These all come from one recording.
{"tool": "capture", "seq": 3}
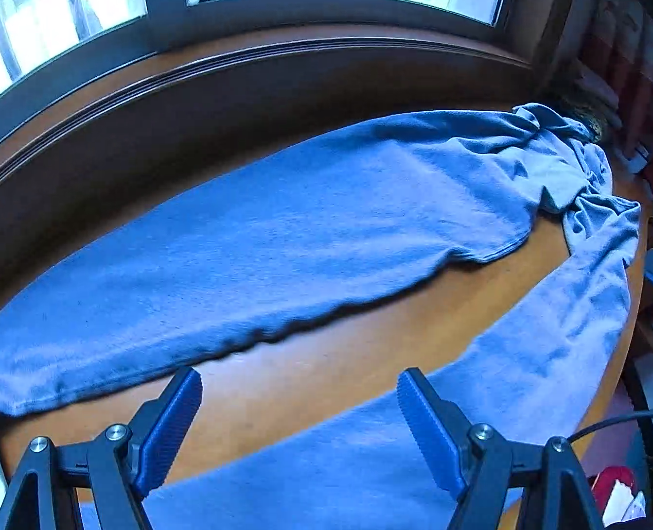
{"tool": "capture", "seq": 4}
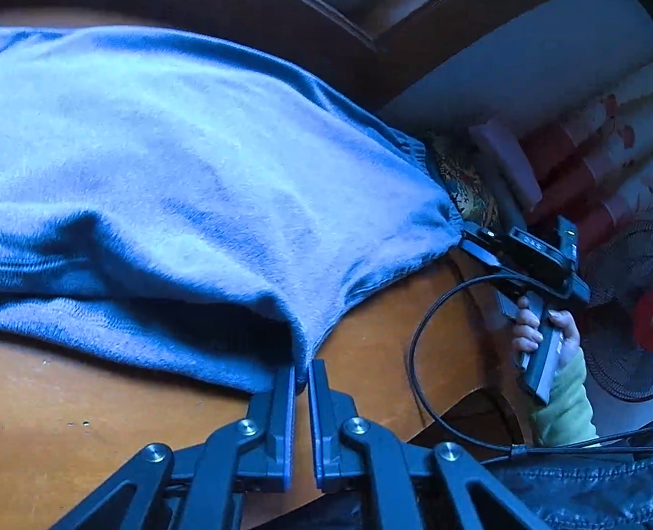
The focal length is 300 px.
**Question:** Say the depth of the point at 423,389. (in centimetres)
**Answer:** 21.6 cm

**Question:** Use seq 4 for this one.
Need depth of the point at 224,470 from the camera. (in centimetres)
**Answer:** 5.5 cm

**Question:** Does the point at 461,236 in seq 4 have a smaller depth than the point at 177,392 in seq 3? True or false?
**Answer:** false

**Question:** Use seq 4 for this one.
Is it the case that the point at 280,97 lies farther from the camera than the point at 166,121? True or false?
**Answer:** true

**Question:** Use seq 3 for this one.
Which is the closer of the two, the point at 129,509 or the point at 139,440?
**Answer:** the point at 129,509

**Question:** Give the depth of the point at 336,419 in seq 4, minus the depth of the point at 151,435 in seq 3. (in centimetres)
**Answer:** 2.2 cm

